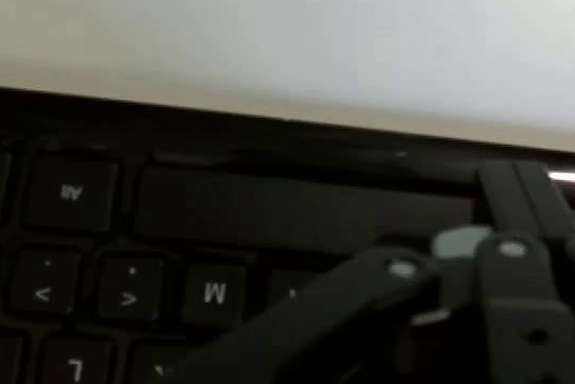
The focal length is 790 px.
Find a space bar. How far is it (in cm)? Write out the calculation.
Location: (304, 211)
Edges: (300, 251), (307, 180)
Size in the image = sqrt((307 - 300)^2 + (251 - 180)^2) = 71 px
Physical size ≈ 1.7 cm
Distance = focal length * physical size / size in the image = 790 * 1.7 / 71 = 18.9 cm
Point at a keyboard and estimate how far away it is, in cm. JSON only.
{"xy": [208, 135], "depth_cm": 19.1}
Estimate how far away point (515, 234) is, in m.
0.134
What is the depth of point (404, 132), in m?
0.208
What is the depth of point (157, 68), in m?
0.205
